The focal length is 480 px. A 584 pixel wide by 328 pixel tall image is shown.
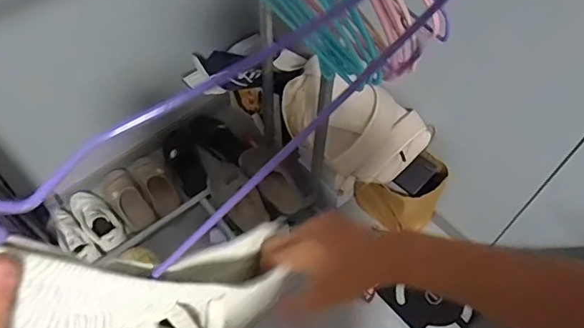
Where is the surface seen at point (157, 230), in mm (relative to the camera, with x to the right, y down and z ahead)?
(-438, 216, 1590)

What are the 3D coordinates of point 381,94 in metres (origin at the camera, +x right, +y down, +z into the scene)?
(0.265, -0.205, 1.411)

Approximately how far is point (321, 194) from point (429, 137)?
17.81 inches

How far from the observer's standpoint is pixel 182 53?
1839 millimetres

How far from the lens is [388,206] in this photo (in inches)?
62.84

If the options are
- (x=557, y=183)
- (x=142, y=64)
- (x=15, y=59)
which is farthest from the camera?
(x=142, y=64)

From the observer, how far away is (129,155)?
1.819m

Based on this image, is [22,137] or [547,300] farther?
[22,137]

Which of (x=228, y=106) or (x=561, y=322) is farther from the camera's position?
(x=228, y=106)

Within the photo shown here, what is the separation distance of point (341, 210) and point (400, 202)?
243 mm

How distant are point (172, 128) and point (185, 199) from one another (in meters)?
0.274

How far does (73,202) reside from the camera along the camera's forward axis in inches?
68.24

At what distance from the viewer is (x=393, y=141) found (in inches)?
56.41

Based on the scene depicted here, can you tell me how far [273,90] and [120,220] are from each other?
0.717m

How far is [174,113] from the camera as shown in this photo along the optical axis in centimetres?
183.1

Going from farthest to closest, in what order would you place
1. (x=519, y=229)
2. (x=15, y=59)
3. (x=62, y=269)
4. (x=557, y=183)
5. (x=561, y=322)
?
(x=15, y=59)
(x=519, y=229)
(x=557, y=183)
(x=561, y=322)
(x=62, y=269)

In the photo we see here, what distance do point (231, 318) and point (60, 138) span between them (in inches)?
61.24

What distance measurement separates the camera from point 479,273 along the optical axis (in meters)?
0.449

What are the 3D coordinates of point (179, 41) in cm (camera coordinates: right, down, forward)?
(-42.7, -46.5, 181.3)

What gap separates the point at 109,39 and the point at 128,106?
0.266 m

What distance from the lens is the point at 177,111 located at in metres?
1.830

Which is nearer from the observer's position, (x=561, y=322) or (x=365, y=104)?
(x=561, y=322)

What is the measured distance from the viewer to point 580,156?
3.631 ft
